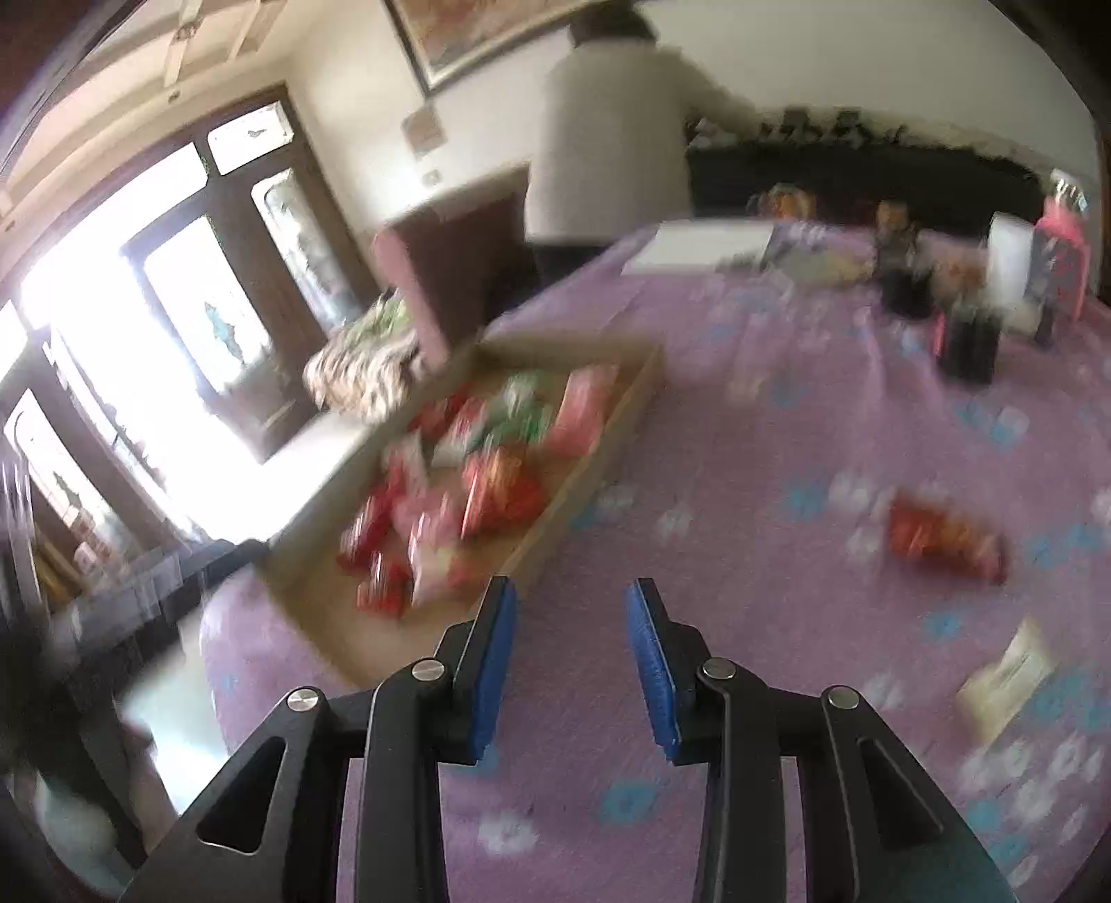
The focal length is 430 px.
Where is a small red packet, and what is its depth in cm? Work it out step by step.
Location: (507, 496)
Opposite edges: (468, 495), (539, 480)
Size in pixels = √((539 - 468)² + (495 - 480)²) = 73 px
Real size ≈ 4.7 cm
Depth = focal length × real size / size in pixels = 430 × 4.7 / 73 = 27.7 cm
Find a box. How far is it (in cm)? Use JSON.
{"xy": [364, 647], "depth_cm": 22.7}
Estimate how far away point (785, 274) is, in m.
0.400
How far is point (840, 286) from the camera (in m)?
0.362
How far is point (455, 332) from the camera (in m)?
1.396
